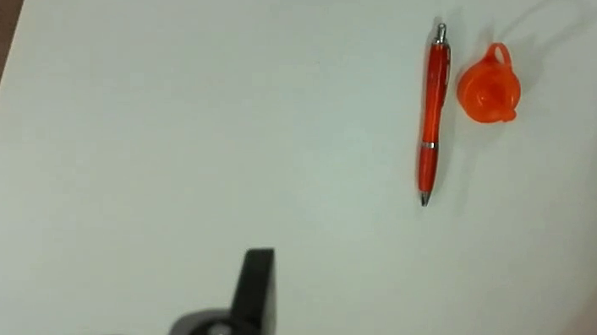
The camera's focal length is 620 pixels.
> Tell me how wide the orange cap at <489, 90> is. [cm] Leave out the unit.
4.2
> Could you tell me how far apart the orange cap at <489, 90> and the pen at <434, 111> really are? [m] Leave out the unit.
0.039
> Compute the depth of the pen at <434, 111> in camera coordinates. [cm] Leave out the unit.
43.2
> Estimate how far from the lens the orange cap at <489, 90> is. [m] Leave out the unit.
0.423
